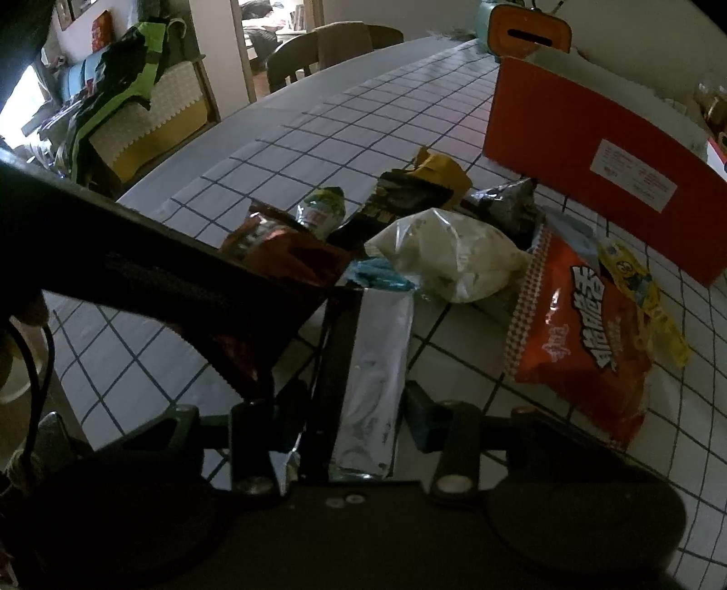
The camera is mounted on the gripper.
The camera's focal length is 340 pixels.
Estimate how far the orange-red bag at (581, 344) lies from the spot at pixel (205, 188) in the physical scene. Use centimetres. Leave out the unit. Answer: 31.7
What's the z-distance of the long silver packet from the camera? Use centimetres. Leave out the unit. Answer: 13.4
